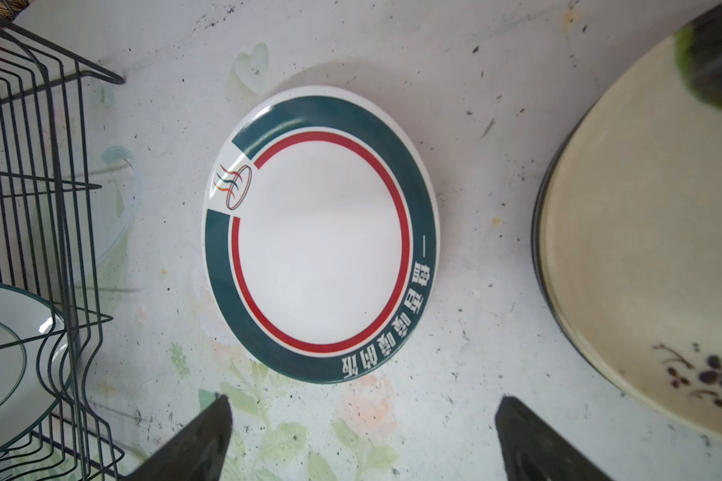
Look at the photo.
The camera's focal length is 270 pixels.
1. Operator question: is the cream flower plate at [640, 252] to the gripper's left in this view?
no
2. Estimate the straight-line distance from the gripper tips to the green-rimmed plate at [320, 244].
112 millimeters
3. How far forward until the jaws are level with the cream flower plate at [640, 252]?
42 millimeters
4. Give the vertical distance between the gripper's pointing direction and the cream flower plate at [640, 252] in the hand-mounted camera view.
up by 37 millimeters
